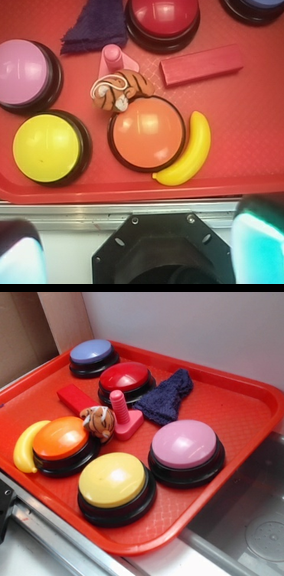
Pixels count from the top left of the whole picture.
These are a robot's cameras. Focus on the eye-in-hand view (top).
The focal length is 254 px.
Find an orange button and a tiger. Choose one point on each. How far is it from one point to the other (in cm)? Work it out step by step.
Orange button: at (147, 133), depth: about 25.5 cm
Tiger: at (121, 89), depth: about 23.7 cm
Offset in the image plane: about 4.8 cm
Depth offset = 25.5 - 23.7 = 1.8 cm
Distance = sqrt(offset in the image plane^2 + depth offset^2) = sqrt(4.8^2 + 1.8^2) = 5.1 cm
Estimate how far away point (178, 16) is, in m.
0.26
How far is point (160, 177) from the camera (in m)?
0.27
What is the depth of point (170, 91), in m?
0.29
